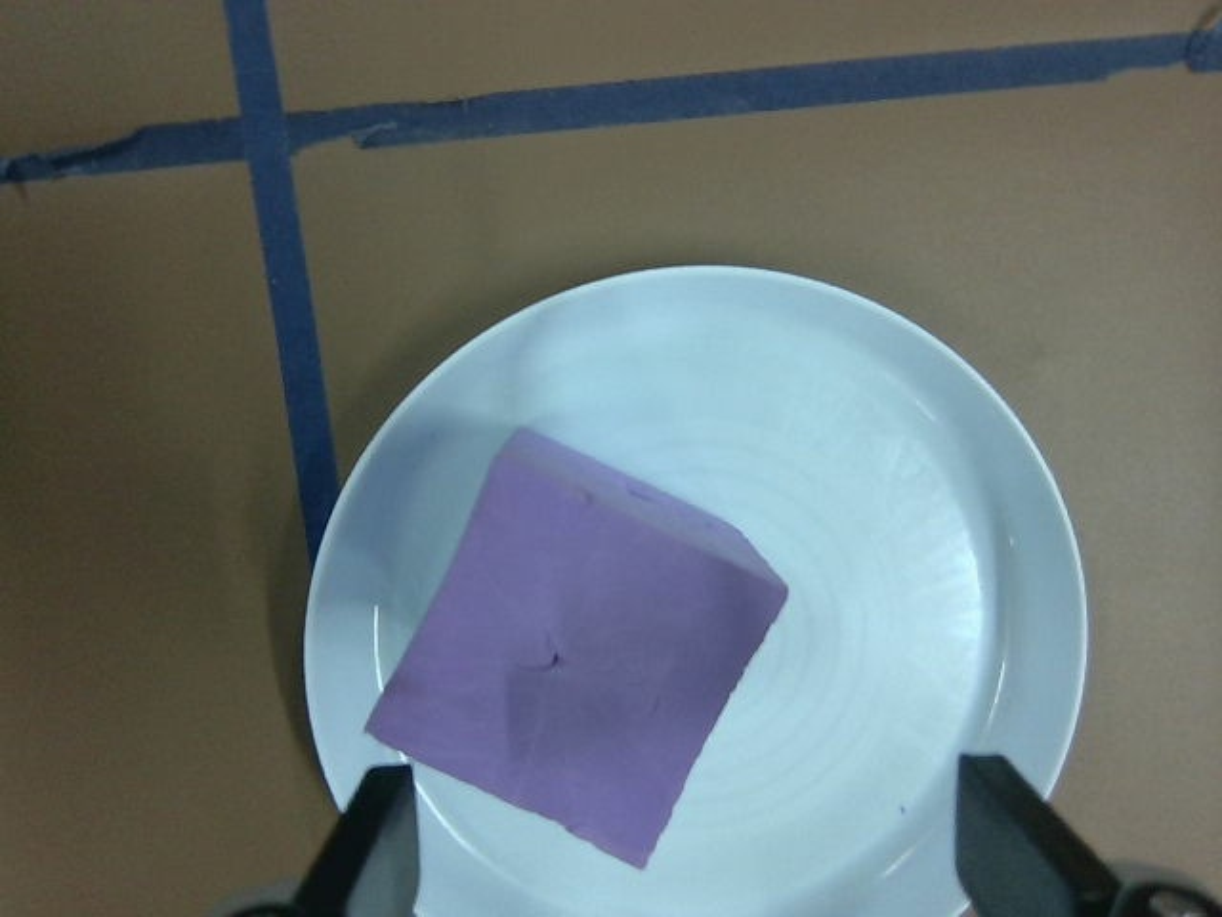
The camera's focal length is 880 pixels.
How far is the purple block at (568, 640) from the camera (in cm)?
20.1
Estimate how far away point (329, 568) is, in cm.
23.6
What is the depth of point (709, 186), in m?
0.25
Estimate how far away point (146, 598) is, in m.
0.26
